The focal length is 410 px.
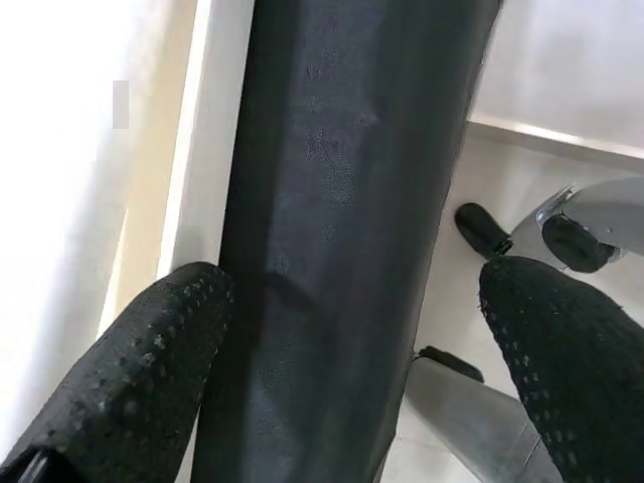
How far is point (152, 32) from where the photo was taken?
100 millimetres

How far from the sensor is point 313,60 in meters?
0.123

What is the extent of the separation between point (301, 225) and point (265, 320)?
0.030m

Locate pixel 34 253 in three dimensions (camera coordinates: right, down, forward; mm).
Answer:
(-62, 3, 88)

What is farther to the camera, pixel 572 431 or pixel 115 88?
pixel 115 88

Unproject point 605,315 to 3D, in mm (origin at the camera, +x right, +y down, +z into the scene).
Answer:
(48, 13, 70)

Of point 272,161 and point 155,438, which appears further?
point 272,161

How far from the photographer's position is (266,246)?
12.3 cm

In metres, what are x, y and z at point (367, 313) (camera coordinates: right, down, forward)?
(0.013, 0.022, 0.123)

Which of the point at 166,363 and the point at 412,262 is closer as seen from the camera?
the point at 166,363

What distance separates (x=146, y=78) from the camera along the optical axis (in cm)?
10.1

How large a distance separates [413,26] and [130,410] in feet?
0.384

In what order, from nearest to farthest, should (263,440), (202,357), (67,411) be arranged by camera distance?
1. (67,411)
2. (202,357)
3. (263,440)

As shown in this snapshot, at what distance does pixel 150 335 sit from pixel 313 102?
8.4cm

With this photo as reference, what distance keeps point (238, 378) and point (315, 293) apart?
0.033m

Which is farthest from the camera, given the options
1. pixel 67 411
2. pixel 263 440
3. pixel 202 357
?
pixel 263 440

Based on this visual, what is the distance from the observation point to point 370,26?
119 millimetres

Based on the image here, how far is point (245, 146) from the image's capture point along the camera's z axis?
12.4 cm

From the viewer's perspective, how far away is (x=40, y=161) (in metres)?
0.090

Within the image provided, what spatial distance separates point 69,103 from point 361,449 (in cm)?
12.5

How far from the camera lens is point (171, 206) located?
9.4 centimetres

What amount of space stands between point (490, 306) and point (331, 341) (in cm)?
4.8

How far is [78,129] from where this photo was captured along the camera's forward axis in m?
0.091
